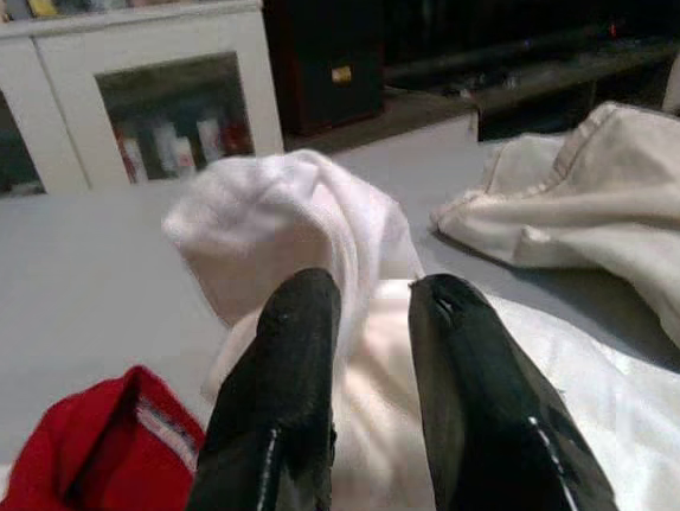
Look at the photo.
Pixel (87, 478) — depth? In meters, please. 0.168 m
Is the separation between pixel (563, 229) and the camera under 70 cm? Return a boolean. true
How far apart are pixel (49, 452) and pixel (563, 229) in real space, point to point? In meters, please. 0.282 m
